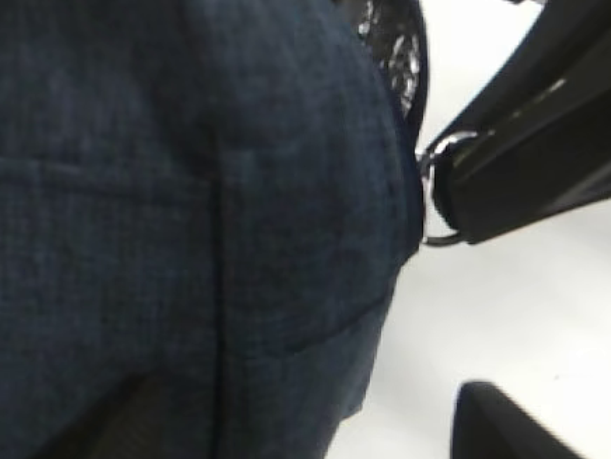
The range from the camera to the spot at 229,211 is 11 cm.
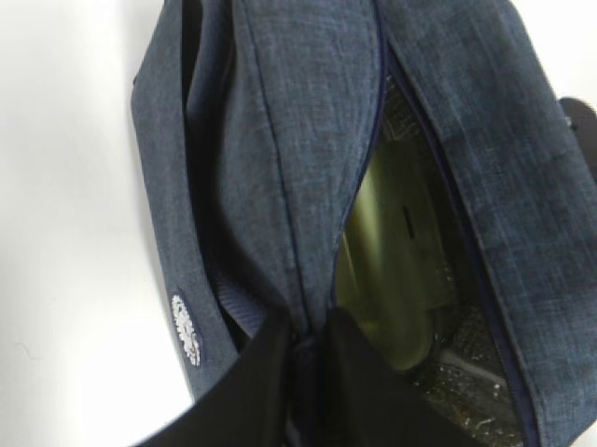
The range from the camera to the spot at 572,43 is 41 cm.
